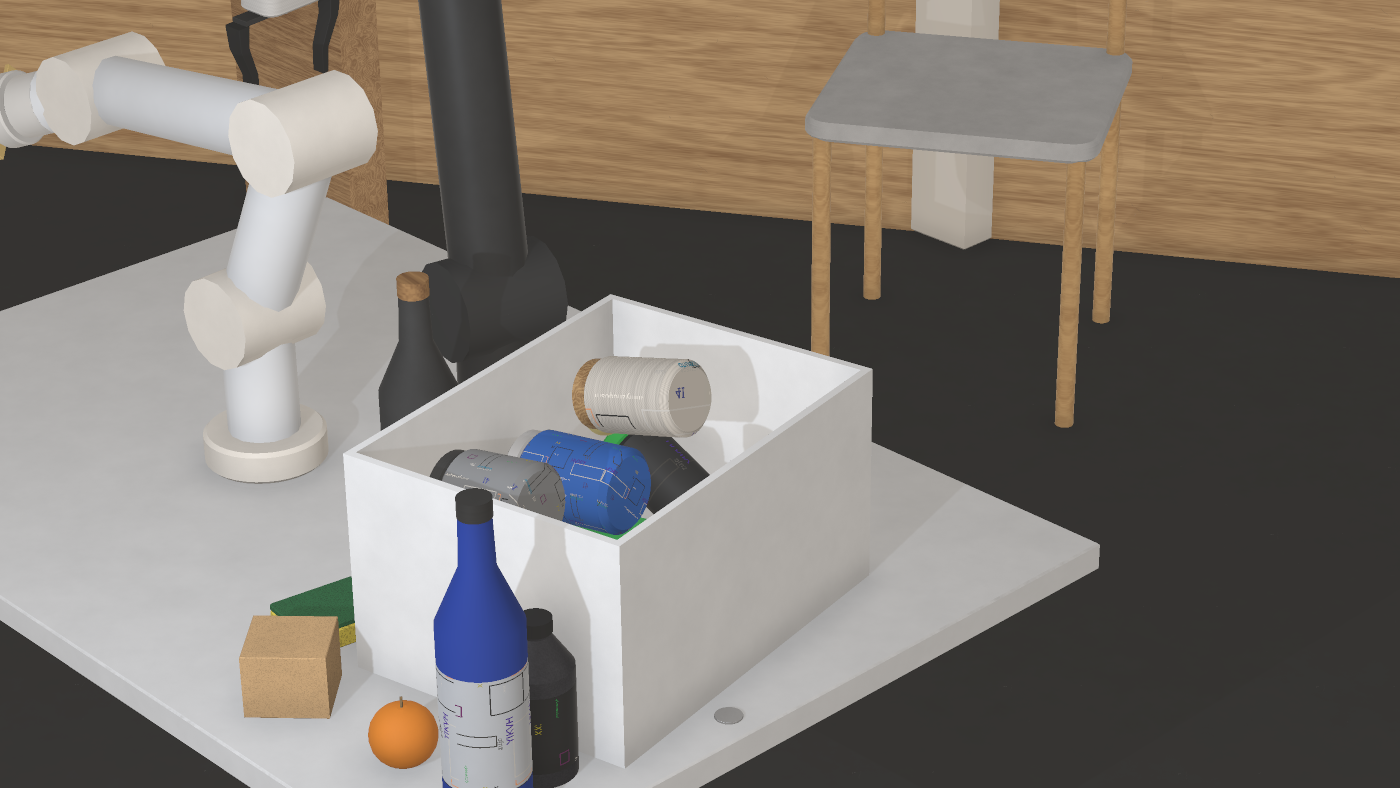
Along the viewing direction, how far away is the jar at x=592, y=478? Around 2.79 metres
Tell me how far into the scene the spot at x=545, y=543 sits, measured from the camera. Around 2.60 metres
The box at x=290, y=667 is how far from the camera? Around 2.70 metres
The spot at x=1182, y=776 and the coin at x=728, y=715: which is further from the camera? The spot at x=1182, y=776
Camera-wise, the spot at x=824, y=503 or the spot at x=1306, y=106, which is closer? The spot at x=824, y=503
Is the camera more than 1.3 metres away from the spot at x=709, y=561? Yes
Report the depth value at the spot at x=573, y=518. Around 2.81 metres
